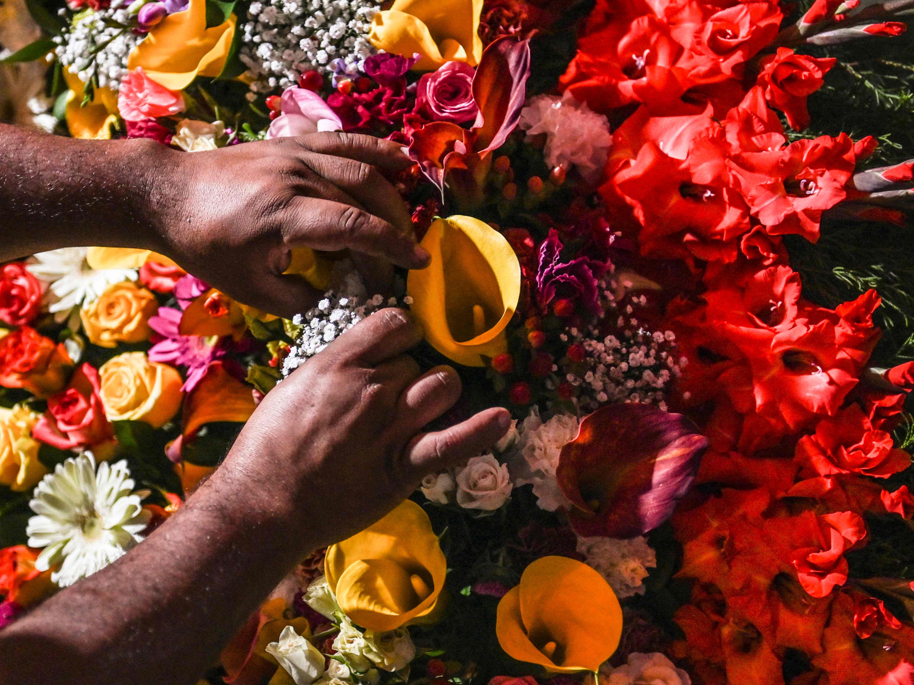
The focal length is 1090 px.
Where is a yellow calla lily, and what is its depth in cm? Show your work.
Pixel: (465, 290)
Edge pixels: (463, 215), (468, 364)
Size in pixels = √((468 − 463)² + (364 − 215)²) = 149 px
Real size ≈ 8.2 cm
Depth = focal length × real size / size in pixels = 1090 × 8.2 / 149 = 60.0 cm
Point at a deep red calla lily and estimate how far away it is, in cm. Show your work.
Pixel: (628, 469)
Edge pixels: (570, 514), (690, 420)
Size in pixels = √((690 − 570)² + (514 − 420)²) = 152 px
Real size ≈ 8.2 cm
Depth = focal length × real size / size in pixels = 1090 × 8.2 / 152 = 58.8 cm
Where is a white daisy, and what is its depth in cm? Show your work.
Pixel: (85, 518)
Edge pixels: (51, 578), (120, 460)
Size in pixels = √((120 − 51)² + (578 − 460)²) = 137 px
Real size ≈ 9.1 cm
Depth = focal length × real size / size in pixels = 1090 × 9.1 / 137 = 72.4 cm
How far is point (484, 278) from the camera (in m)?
0.605
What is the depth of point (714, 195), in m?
0.614
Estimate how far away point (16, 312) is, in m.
0.786
